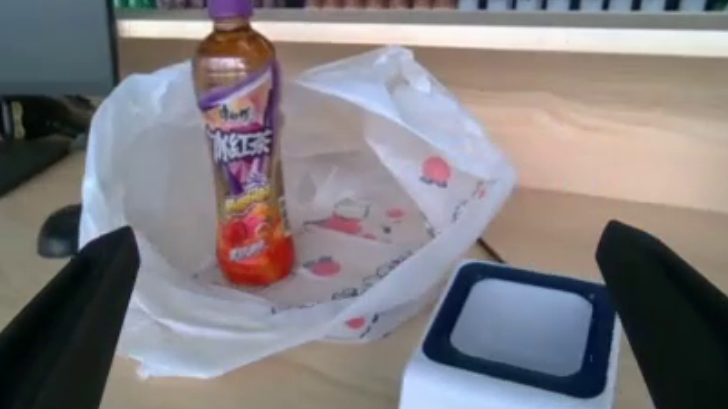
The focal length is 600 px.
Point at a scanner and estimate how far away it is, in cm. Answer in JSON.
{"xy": [513, 386], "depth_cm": 28.9}
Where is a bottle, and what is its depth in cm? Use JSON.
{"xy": [241, 171], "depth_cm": 44.7}
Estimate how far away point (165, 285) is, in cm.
43.7
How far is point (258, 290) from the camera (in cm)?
49.0
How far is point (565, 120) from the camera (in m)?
0.602
